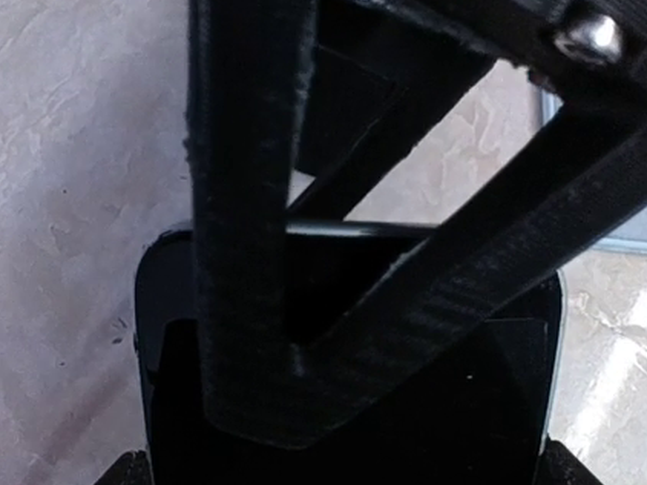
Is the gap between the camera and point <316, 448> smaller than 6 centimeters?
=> No
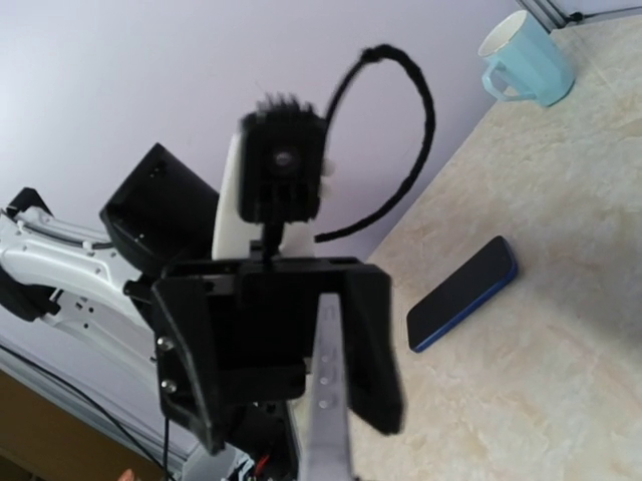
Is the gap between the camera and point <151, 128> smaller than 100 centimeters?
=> Yes
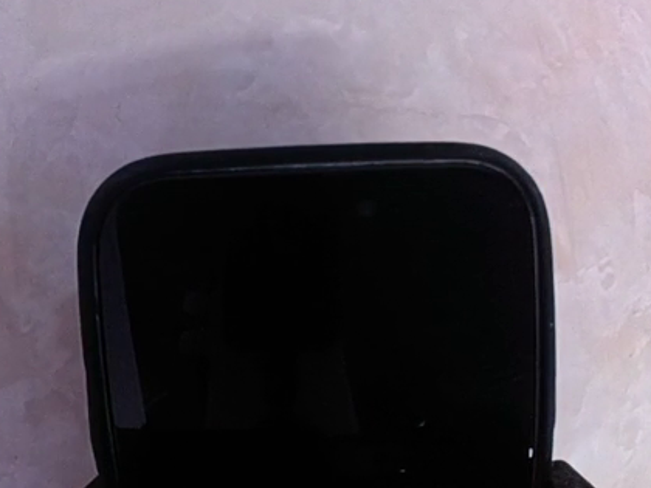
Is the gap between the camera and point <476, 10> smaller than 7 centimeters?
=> No
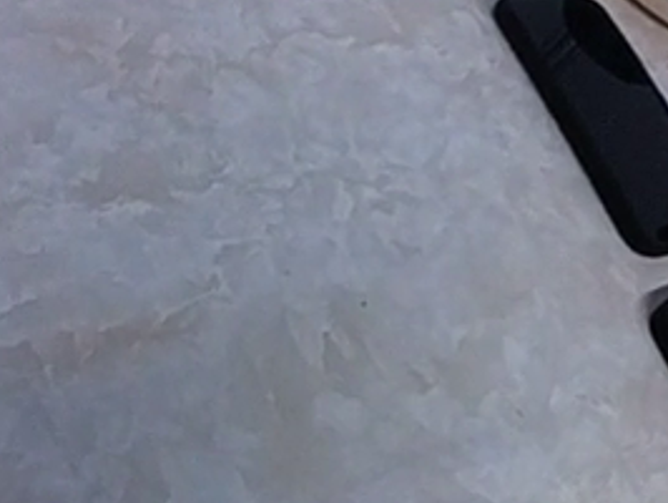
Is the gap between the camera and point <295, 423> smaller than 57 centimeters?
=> Yes
